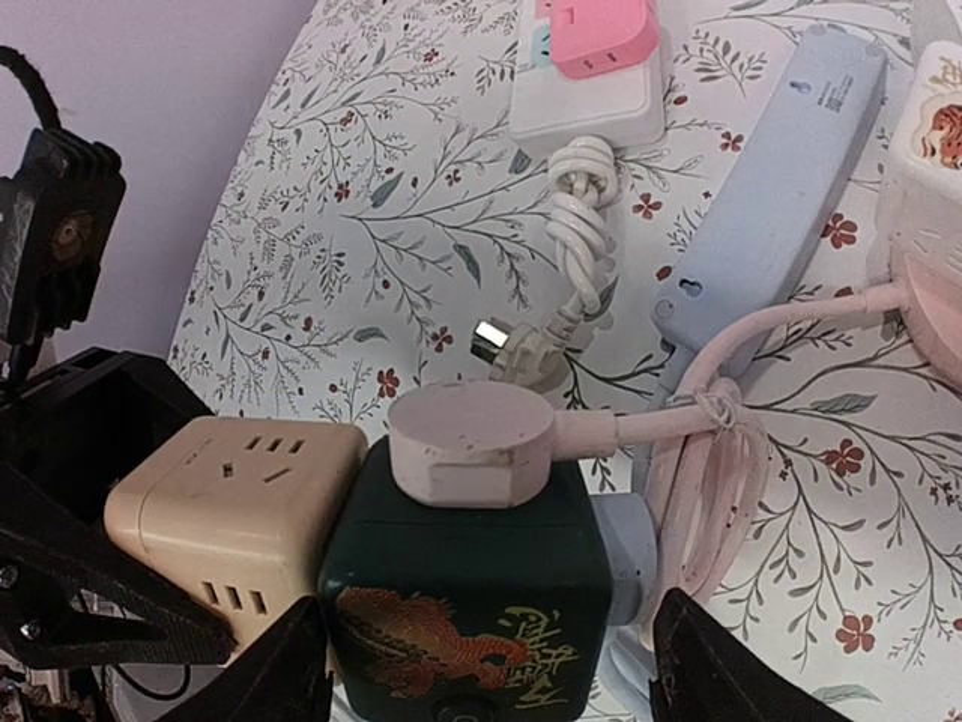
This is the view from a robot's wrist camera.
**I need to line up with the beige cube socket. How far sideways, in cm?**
5.5 centimetres left

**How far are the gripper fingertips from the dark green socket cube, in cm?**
1.1 centimetres

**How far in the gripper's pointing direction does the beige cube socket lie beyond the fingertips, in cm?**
1.2 centimetres

